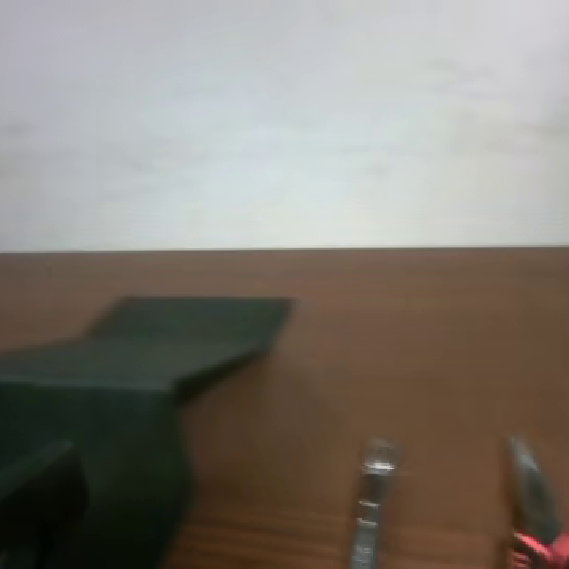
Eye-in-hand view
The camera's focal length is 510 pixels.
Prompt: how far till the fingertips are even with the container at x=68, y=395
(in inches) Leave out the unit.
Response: 6.8

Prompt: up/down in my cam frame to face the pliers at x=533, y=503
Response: down

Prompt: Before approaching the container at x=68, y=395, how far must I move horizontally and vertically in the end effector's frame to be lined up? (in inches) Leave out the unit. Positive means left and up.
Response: (6.2, -4.5)

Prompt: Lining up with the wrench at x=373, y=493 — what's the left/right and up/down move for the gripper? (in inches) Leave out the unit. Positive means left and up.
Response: (-0.9, -6.8)

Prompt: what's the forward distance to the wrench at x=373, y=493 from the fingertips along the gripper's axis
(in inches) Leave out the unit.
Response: 6.1

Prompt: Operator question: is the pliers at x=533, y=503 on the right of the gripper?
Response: yes

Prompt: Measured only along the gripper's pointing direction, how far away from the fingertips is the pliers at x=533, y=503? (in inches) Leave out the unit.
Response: 5.1

